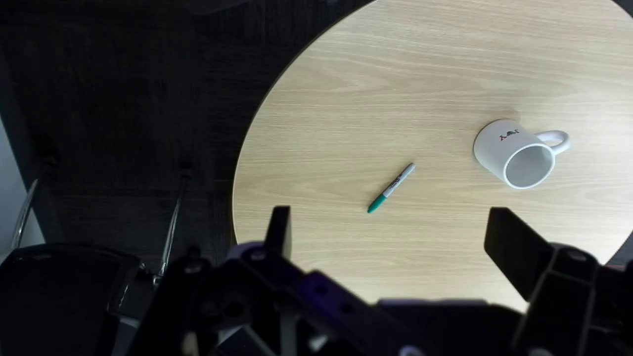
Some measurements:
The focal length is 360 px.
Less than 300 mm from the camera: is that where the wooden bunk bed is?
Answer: I can't answer that: there isn't a wooden bunk bed in the photo.
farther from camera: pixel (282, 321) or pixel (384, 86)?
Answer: Pixel (384, 86).
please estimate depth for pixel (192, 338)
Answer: Around 84 mm.
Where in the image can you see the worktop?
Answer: (321, 123)
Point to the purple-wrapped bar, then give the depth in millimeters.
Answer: I can't find the purple-wrapped bar in this picture.
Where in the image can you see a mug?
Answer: (496, 146)
